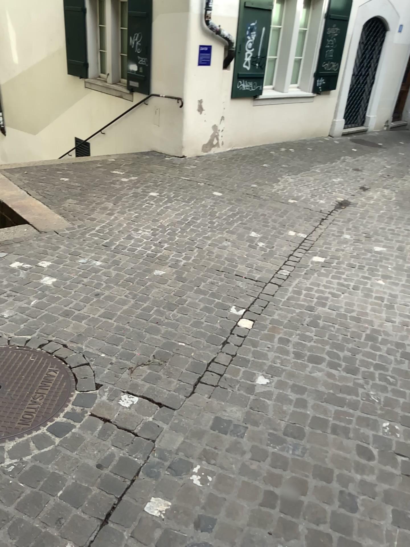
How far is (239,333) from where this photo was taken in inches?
118

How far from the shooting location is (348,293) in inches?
144

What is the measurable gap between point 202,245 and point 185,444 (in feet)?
8.15

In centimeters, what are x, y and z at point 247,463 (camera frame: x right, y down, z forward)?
(19, 85, 196)

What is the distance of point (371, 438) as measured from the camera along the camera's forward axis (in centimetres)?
216

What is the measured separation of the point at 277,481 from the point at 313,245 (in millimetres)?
3011

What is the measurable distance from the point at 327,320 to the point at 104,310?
1.56 meters

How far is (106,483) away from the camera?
70.8 inches

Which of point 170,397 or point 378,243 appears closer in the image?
point 170,397

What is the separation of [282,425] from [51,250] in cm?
259

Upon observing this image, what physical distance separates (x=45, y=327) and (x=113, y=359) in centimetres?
53

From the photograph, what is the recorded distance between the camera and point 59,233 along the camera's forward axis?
169 inches

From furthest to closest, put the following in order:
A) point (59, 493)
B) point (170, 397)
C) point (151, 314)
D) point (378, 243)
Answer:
point (378, 243)
point (151, 314)
point (170, 397)
point (59, 493)

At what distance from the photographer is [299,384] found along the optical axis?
2.51 m

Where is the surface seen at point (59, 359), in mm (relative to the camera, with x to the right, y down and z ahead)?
(-801, 507, 2510)

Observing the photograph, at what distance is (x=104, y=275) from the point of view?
139 inches

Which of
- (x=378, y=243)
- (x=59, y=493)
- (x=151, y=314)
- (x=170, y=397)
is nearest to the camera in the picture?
(x=59, y=493)

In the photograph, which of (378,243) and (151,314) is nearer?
(151,314)

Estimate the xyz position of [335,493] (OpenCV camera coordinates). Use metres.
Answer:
(0.53, 0.92, 1.84)

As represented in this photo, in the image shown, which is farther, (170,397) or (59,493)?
(170,397)

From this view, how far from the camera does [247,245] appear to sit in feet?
14.5

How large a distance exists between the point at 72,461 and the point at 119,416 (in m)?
0.33

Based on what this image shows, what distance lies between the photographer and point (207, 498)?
5.83 ft
